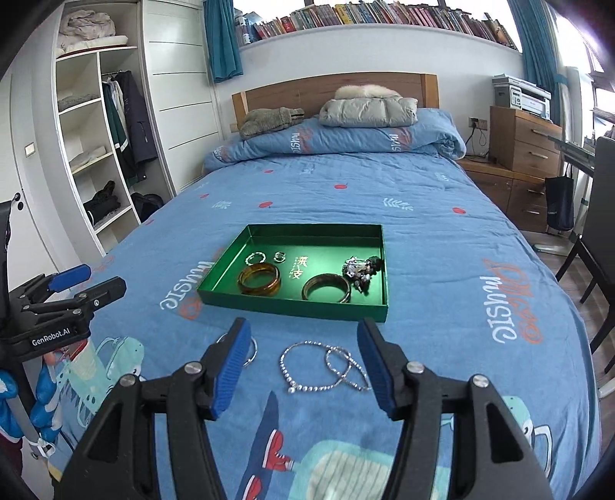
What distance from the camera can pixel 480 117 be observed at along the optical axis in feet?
3.77

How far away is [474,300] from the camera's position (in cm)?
29.9

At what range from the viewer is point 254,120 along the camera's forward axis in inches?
49.32

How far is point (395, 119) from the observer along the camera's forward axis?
3.322 feet

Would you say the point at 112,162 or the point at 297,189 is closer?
the point at 297,189

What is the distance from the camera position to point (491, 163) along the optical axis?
3.703 ft

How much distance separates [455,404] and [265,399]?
0.23m

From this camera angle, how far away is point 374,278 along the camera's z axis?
383 millimetres

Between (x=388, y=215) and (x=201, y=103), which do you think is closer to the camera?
(x=388, y=215)

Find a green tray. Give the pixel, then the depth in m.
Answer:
(292, 304), 0.325 m

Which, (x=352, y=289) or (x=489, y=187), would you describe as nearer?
(x=352, y=289)

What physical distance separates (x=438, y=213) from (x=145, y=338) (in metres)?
0.72

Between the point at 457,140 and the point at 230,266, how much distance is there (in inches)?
50.43

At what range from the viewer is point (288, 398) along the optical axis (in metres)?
0.24

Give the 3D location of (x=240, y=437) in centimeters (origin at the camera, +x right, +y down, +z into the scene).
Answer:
(-7.1, 19.9, 20.2)

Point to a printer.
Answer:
(522, 99)

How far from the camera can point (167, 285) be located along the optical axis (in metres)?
0.44

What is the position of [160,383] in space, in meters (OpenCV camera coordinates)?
(-0.053, 0.046, 0.067)

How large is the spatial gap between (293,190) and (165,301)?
55.1 centimetres
